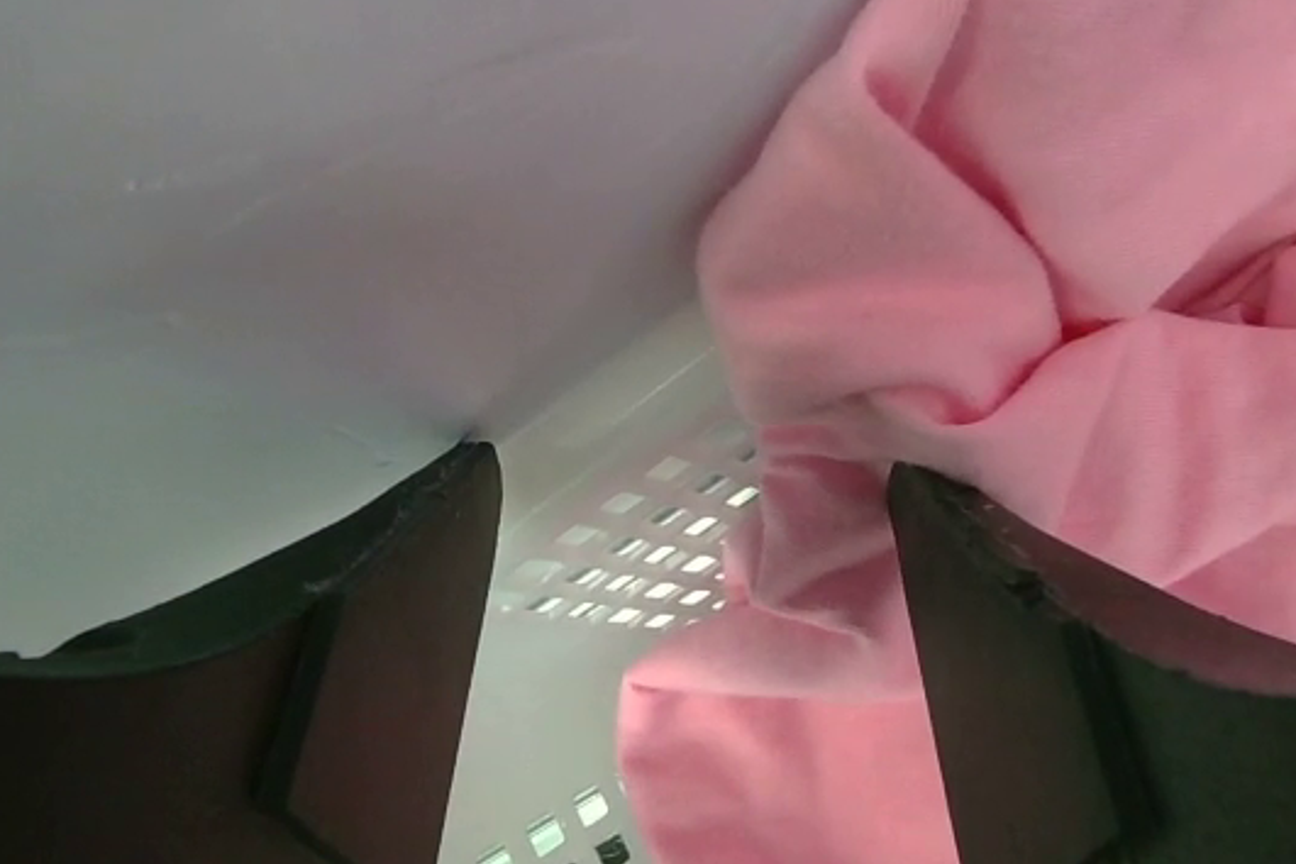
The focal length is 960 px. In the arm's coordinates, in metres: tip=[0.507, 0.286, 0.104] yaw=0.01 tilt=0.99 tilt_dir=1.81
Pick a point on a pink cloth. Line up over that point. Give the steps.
Pink cloth: at (1114, 235)
Where the gripper would land: (729, 475)
Error right in the picture ≈ 0.059 m
Error up in the picture ≈ 0.032 m
Picture right, in the arm's axes = (cos(yaw), sin(yaw)) = (cos(0.01), sin(0.01)) = (1.000, 0.010)
Picture up, in the arm's axes = (-sin(yaw), cos(yaw)) = (-0.010, 1.000)
Move = error right × picture right + error up × picture up = 0.059 × (1.000, 0.010) + 0.032 × (-0.010, 1.000) = (0.059, 0.033) m
Goal = tip + move = (0.507, 0.286) + (0.059, 0.033) = (0.566, 0.319) m
Length of the move = √(0.059² + 0.033²) = 0.068 m
Already lined up (within 0.02 m)? 0.068 ≥ 0.02, so no
